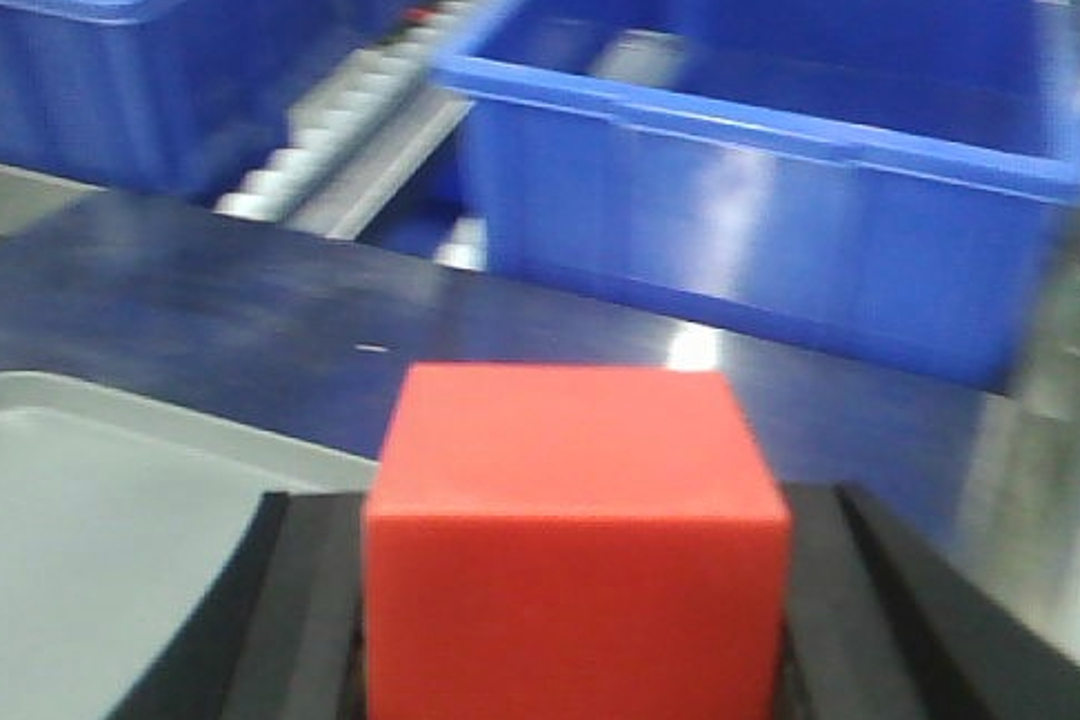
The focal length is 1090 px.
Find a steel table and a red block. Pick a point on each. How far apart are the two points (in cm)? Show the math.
Steel table: pixel (183, 294), depth ~ 64.0 cm
Red block: pixel (570, 625), depth ~ 8.8 cm
Gap in the image plane ~ 22.0 cm
Depth gap = 64.0 - 8.8 = 55.2 cm
Straight-line distance = sqrt(gap in the image plane**2 + depth gap**2) = sqrt(22.0**2 + 55.2**2) = 59.4 cm
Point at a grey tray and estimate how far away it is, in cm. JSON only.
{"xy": [5, 547], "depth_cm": 46.2}
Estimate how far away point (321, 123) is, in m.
0.872
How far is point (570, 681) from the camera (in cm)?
9.0
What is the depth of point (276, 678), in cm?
8.5
